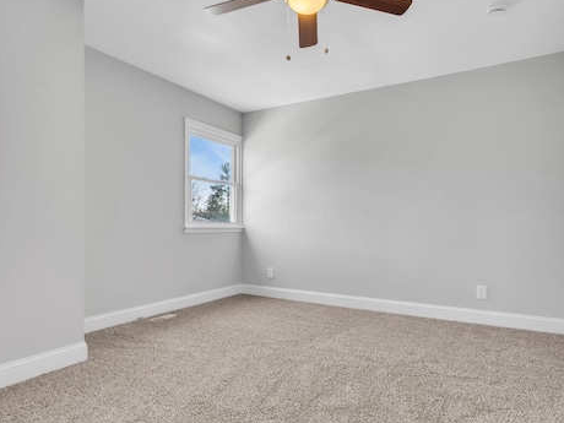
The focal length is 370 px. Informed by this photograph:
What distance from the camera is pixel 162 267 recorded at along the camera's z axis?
4.04 m

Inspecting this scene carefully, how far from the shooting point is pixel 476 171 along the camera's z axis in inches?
143

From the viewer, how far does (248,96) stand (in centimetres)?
458

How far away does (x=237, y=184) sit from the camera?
5157mm

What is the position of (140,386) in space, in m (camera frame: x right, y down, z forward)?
(-0.84, 1.05, 2.23)

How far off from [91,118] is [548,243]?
4.23m

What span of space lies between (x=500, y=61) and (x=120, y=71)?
141 inches

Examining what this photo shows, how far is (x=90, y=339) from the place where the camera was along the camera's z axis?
315 centimetres

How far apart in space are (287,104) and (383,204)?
180 centimetres

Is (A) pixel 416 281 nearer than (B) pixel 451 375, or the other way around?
(B) pixel 451 375

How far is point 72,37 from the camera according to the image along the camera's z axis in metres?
2.71

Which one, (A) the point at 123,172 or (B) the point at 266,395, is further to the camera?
(A) the point at 123,172

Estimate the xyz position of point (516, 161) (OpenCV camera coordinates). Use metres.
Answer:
(2.20, -0.47, 3.42)

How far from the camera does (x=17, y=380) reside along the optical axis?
2311mm

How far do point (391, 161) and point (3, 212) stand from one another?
342cm

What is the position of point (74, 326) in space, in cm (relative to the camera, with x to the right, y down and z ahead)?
(-144, 81, 265)

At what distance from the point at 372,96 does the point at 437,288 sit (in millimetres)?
2225

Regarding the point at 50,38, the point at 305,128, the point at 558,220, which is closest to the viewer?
the point at 50,38

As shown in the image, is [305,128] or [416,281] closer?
[416,281]

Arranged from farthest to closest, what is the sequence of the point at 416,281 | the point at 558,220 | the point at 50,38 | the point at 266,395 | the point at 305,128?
the point at 305,128 > the point at 416,281 > the point at 558,220 > the point at 50,38 > the point at 266,395

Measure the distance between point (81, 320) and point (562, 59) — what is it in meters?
4.46

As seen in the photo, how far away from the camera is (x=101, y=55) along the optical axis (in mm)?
3519

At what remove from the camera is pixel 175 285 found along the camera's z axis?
4183mm
